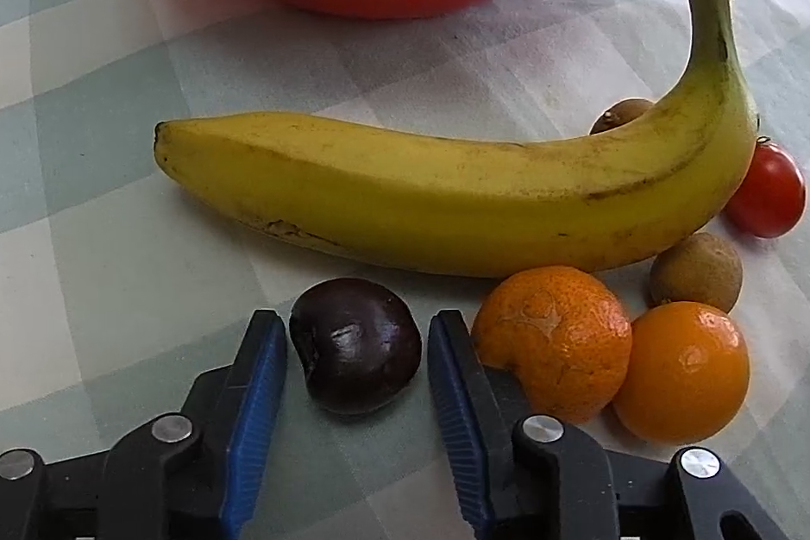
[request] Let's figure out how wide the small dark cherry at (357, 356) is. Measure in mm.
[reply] 27 mm
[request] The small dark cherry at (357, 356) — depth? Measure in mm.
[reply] 109 mm
